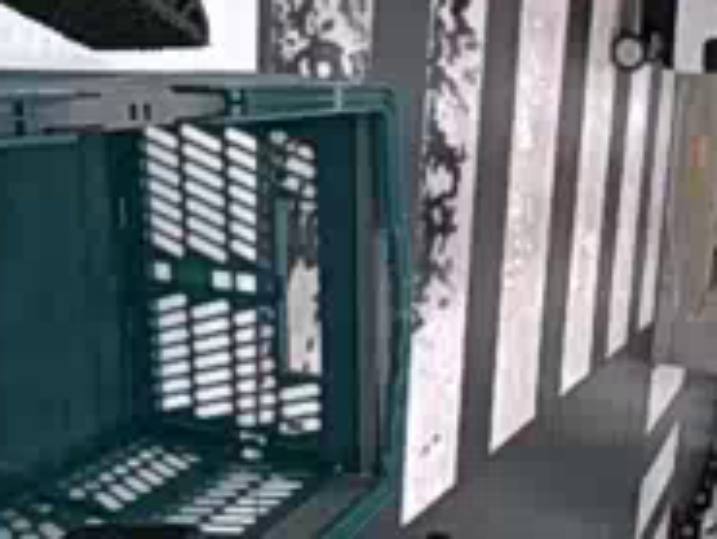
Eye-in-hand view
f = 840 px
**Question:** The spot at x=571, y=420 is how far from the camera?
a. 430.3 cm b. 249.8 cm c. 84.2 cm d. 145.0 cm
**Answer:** a. 430.3 cm

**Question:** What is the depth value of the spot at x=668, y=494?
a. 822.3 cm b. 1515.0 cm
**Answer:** a. 822.3 cm

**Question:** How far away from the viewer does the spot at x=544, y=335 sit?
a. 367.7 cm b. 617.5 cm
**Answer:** a. 367.7 cm

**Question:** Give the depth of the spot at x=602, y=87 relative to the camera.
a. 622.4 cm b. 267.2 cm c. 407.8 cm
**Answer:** c. 407.8 cm

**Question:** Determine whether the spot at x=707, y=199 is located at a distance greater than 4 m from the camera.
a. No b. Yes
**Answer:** b. Yes

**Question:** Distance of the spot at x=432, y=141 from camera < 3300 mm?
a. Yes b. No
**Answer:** a. Yes

